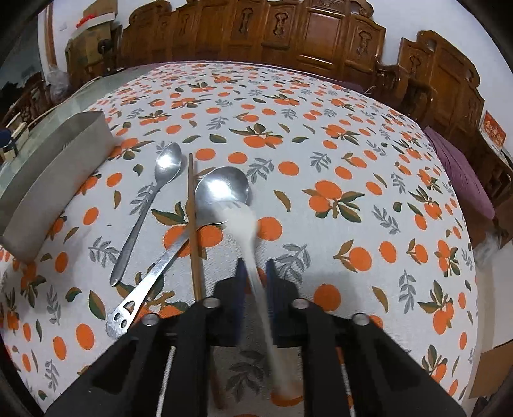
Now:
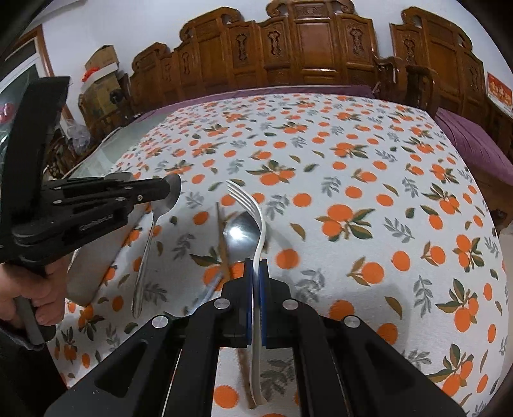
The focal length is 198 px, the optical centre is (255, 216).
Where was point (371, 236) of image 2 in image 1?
[360, 221]
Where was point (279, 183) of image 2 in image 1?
[265, 147]
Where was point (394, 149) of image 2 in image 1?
[385, 145]
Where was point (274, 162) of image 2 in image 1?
[261, 126]
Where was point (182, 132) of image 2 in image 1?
[164, 85]
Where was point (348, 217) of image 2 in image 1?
[337, 195]
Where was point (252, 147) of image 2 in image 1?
[238, 109]
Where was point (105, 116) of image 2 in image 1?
[87, 65]
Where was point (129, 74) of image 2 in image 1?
[123, 26]
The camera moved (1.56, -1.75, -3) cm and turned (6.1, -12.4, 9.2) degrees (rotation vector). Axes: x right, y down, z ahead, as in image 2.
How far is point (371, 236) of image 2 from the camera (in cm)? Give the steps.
In image 1: (360, 221)
Lens distortion: too large to triangulate
Depth ≈ 16.7 cm
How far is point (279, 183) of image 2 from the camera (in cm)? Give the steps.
In image 1: (265, 147)
Lens distortion: small
Corrected for the turn = (265, 147) rotated by (-6.1, 12.4, -9.2) degrees = (298, 164)
Disparity in x = 298 - 279 = 19 px
Pixels from centre = 298 - 255 = 43 px
Depth = (focal length * move right - pixels from centre * move ahead) / disparity = (198 * 1.56 - 43 * (-3)) / 19 = (308.88 - (-129)) / 19 = 437.88 / 19 = 23.0 cm
